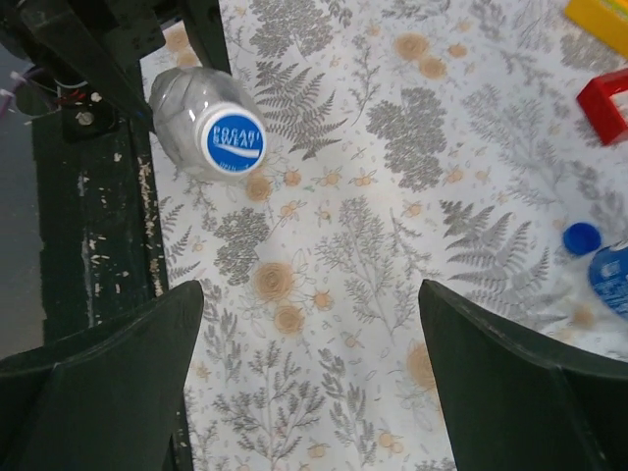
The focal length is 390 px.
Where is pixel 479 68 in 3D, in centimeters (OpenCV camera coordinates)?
(19.2, -20.0, 44.4)

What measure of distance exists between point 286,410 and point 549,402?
32.3 cm

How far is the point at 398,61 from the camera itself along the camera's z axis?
1.509ft

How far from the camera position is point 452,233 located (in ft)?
1.27

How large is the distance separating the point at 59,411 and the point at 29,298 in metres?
0.44

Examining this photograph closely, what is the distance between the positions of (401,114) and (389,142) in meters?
0.04

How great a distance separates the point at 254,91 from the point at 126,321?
421 millimetres

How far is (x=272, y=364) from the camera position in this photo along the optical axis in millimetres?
368

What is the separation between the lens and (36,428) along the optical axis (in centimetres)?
6.1

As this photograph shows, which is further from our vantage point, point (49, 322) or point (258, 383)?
point (49, 322)

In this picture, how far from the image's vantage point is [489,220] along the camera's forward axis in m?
0.39

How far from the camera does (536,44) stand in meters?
0.45

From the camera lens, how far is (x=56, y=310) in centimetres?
41.0

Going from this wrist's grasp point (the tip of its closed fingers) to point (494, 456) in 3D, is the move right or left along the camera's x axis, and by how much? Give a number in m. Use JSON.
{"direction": "right", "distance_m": 0.042}

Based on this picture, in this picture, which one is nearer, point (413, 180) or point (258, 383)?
point (258, 383)

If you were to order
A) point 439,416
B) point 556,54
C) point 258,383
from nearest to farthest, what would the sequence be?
point 439,416, point 258,383, point 556,54

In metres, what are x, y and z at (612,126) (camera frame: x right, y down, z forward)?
(0.297, -0.113, 0.380)

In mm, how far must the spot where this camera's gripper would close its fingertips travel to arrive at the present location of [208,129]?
79

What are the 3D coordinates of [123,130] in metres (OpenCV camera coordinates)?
(-0.239, -0.137, 0.478)

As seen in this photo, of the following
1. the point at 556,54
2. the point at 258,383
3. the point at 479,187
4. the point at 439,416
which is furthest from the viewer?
the point at 556,54

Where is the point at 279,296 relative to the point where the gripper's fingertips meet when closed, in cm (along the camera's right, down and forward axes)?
(-3.4, 3.8, 23.9)

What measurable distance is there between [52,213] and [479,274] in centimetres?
47.9

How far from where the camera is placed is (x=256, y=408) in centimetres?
35.8

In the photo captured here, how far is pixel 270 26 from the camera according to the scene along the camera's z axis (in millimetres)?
499

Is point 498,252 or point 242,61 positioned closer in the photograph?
point 498,252

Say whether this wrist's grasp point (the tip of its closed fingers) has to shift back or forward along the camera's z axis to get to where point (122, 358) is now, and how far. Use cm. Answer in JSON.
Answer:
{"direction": "back", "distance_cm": 6.2}

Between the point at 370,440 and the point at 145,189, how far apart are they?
0.36 m
